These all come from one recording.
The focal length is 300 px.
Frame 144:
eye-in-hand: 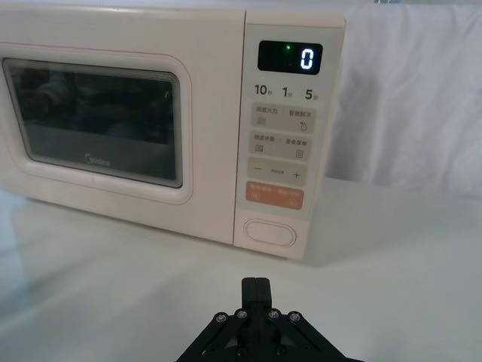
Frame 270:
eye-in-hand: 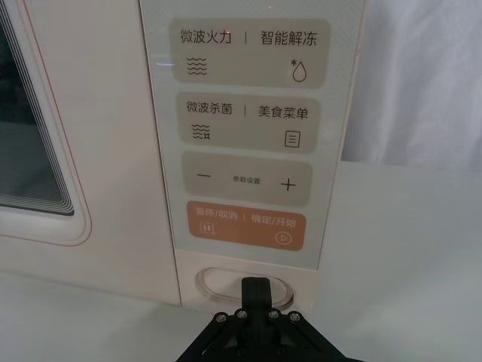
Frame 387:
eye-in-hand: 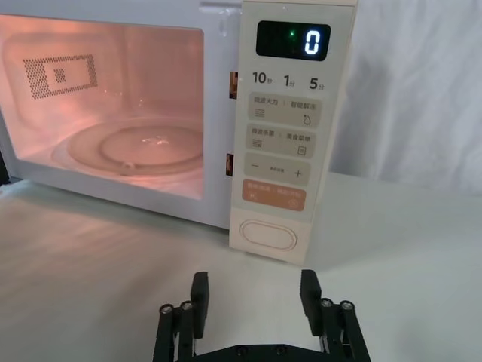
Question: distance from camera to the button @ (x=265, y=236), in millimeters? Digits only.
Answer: 301

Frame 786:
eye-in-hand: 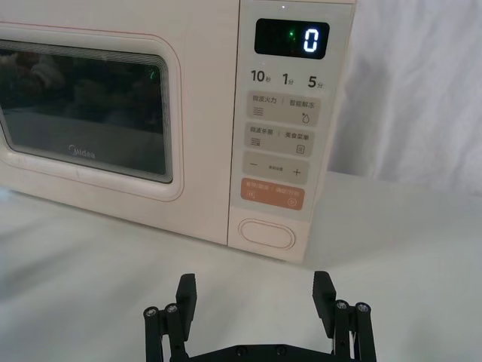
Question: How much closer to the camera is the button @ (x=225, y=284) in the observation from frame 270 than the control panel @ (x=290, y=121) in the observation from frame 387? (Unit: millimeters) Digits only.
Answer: 69

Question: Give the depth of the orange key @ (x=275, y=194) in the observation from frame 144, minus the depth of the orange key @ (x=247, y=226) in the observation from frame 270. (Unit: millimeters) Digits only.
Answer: 155

